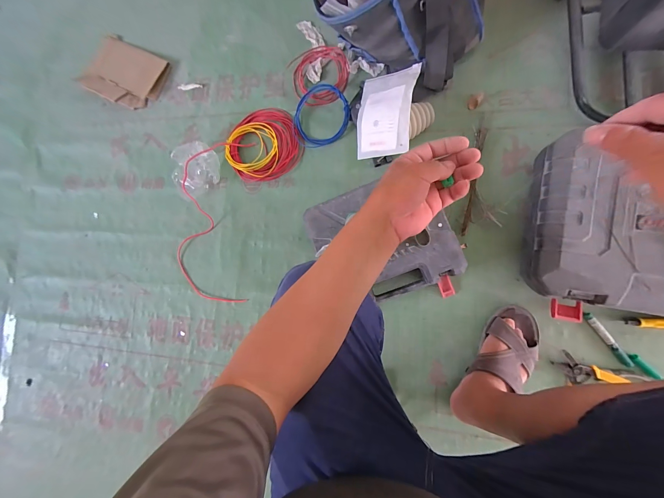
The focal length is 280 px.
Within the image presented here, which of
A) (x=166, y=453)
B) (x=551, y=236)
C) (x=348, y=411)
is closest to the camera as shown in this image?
(x=166, y=453)

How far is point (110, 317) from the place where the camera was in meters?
0.822

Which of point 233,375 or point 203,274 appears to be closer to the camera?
point 233,375

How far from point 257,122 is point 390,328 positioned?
2.029 ft

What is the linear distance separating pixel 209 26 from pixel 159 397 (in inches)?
41.17

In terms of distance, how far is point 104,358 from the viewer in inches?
32.55

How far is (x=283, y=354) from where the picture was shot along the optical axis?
0.287 m

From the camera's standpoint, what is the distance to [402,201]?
0.299 meters

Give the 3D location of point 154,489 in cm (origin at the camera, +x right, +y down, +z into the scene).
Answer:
(-12.3, 16.7, 19.7)

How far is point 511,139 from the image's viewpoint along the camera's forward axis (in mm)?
655

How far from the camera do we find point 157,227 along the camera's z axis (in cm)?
79.6

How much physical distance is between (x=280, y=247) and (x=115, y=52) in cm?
72.6

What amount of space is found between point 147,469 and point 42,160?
100.4 centimetres

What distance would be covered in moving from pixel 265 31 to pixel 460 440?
3.685 ft

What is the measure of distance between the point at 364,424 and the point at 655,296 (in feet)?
1.823

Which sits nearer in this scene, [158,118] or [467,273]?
[467,273]

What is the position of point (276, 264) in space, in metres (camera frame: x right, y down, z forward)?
(-0.144, 0.040, 0.739)

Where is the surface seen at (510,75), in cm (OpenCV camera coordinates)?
(41.0, -39.8, 65.0)

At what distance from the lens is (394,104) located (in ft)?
2.056

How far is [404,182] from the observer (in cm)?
29.5

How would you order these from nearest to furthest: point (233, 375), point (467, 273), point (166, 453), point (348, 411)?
point (166, 453) < point (233, 375) < point (348, 411) < point (467, 273)

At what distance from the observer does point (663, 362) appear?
551 mm

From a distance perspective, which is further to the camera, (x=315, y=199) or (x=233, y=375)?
(x=315, y=199)
